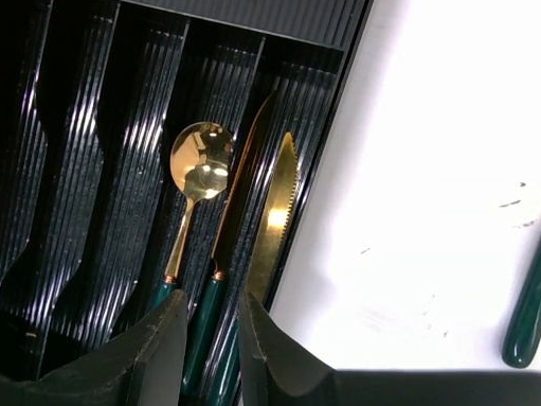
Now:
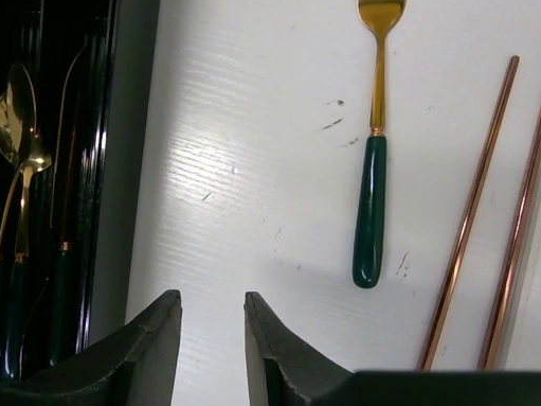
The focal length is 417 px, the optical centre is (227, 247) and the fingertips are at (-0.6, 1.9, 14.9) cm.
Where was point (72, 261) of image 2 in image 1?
[221, 290]
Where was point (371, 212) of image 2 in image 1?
[538, 297]
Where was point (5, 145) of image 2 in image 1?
[181, 173]
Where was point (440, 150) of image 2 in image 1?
out of view
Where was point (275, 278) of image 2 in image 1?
[419, 339]
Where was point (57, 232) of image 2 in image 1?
[214, 261]
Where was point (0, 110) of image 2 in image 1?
[194, 143]
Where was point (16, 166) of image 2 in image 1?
[186, 194]
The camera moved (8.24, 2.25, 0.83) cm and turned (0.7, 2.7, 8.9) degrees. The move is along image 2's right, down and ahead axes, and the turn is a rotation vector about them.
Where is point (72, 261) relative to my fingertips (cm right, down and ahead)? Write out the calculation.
Match in image 1: (221, 290)
Lens distortion: small
Without the rotation = (221, 290) rotated by (-0.7, -2.7, -8.9) degrees = (209, 297)
Shift in x = 209 - 72 = 137 px
Pixels from centre = 209 - 227 = -18 px
Depth = (focal length * move right - pixels from centre * move ahead) / shift = (417 * 8.24 - (-18) * 0.83) / 137 = (3436.08 - (-14.94)) / 137 = 3451.02 / 137 = 25.2 cm
Right of the camera = (x - centre x) * depth / focal length = (72 - 227) * 25.2 / 417 = -9.4 cm
Down from the camera = (y - centre y) * depth / focal length = (261 - 247) * 25.2 / 417 = 0.8 cm
From the fingertips = (right, down, depth) - fingertips = (-9.4, 0.8, 25.2) - (-0.6, 1.9, 14.9) = (-8.8, -1.1, 10.3) cm
If I closed now, would that point be between the fingertips? no
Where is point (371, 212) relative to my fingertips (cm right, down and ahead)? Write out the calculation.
Match in image 1: (538, 297)
Lens distortion: small
Without the rotation = (538, 297) rotated by (-0.7, -2.7, -8.9) degrees = (513, 255)
Shift in x = 513 - 371 = 142 px
Pixels from centre = 513 - 227 = 286 px
Depth = (focal length * move right - pixels from centre * move ahead) / shift = (417 * 8.24 - 286 * 0.83) / 142 = (3436.08 - 237.38) / 142 = 3198.7 / 142 = 22.5 cm
Right of the camera = (x - centre x) * depth / focal length = (371 - 227) * 22.5 / 417 = 7.8 cm
Down from the camera = (y - centre y) * depth / focal length = (212 - 247) * 22.5 / 417 = -1.9 cm
From the fingertips = (right, down, depth) - fingertips = (7.8, -1.9, 22.5) - (-0.6, 1.9, 14.9) = (8.4, -3.8, 7.6) cm
If I closed now, would that point be between the fingertips? no
